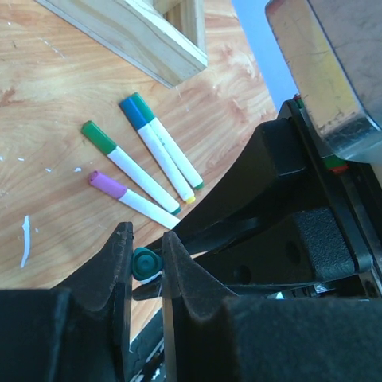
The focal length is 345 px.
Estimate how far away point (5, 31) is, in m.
0.25
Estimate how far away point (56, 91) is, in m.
0.27
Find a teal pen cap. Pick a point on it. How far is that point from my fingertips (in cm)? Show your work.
Where the fingertips would meet: pixel (149, 237), depth ≈ 14.9 cm
Teal pen cap: pixel (148, 263), depth ≈ 12.7 cm
Ahead = object depth - fingertip depth = 12.7 - 14.9 = -2.2 cm
Right of the fingertips ≈ 0.0 cm
Down from the fingertips ≈ 0.7 cm
Straight-line distance = √(ahead² + right² + down²) = √((-2.2)² + 0.0² + 0.7²) = 2.3 cm
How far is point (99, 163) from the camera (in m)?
0.29
